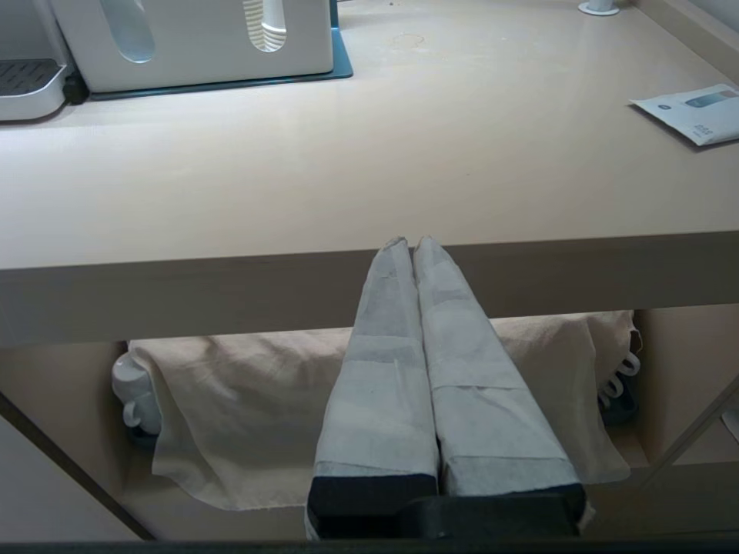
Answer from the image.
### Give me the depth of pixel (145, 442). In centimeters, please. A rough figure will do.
Approx. 75 centimeters

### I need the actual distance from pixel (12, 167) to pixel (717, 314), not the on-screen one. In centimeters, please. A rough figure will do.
Approx. 78 centimeters

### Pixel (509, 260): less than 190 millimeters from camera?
No

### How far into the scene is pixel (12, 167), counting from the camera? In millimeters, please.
Approx. 463 millimeters

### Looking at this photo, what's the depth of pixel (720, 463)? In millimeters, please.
Approx. 763 millimeters

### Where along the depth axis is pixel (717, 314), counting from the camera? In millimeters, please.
Approx. 597 millimeters

